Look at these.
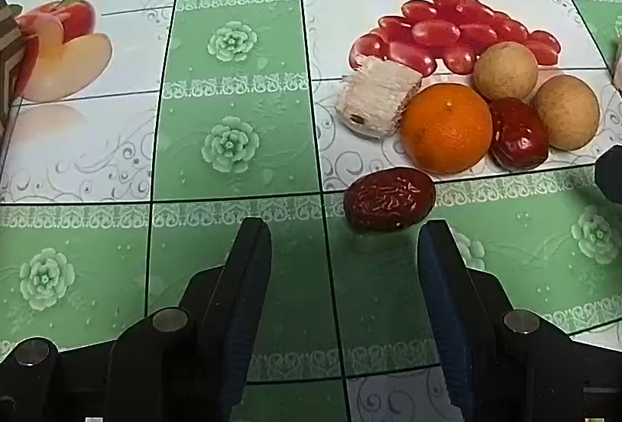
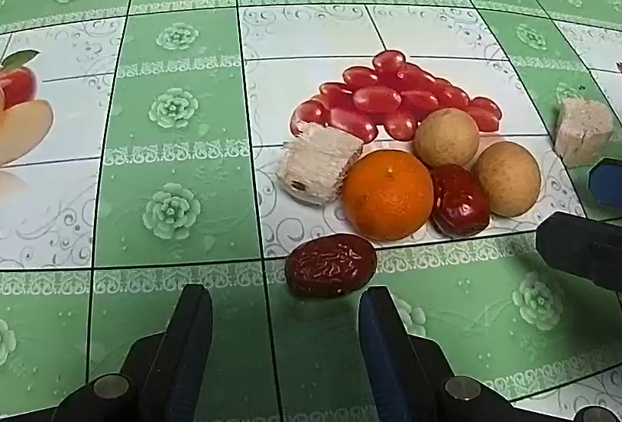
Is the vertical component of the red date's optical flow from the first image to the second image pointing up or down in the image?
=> Down
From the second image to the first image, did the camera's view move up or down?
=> Down
